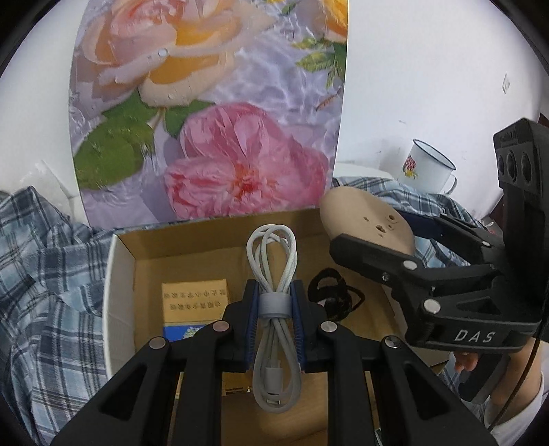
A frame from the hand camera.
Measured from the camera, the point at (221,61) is 13.9 centimeters away.
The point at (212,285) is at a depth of 14.5 centimeters.
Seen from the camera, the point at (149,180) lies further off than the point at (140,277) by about 2.4 centimeters.
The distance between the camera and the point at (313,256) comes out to 19.9 centimeters.
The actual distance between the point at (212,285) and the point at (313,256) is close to 10.0 centimeters.
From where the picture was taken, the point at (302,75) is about 16.5 centimeters away.
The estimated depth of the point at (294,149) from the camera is 20.7 centimeters.
